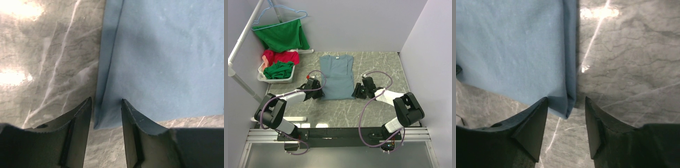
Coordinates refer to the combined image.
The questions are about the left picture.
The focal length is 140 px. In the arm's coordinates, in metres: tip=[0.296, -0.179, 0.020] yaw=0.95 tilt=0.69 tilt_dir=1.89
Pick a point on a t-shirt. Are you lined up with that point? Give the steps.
T-shirt: at (164, 59)
Going straight down, the gripper lands at: (104, 99)
Error right in the image ≈ 0.075 m
Error up in the image ≈ 0.041 m
Image right, in the arm's axes = (cos(yaw), sin(yaw)) = (cos(0.95), sin(0.95)) = (0.582, 0.813)
Image up, in the arm's axes = (-sin(yaw), cos(yaw)) = (-0.813, 0.582)
Move = error right × image right + error up × image up = 0.075 × (0.582, 0.813) + 0.041 × (-0.813, 0.582) = (0.010, 0.085) m
Target = tip + move = (0.296, -0.179) + (0.010, 0.085) = (0.306, -0.094) m
Length of the move = √(0.010² + 0.085²) = 0.086 m
Lined up (within 0.02 m)? 0.086 ≥ 0.02, so no
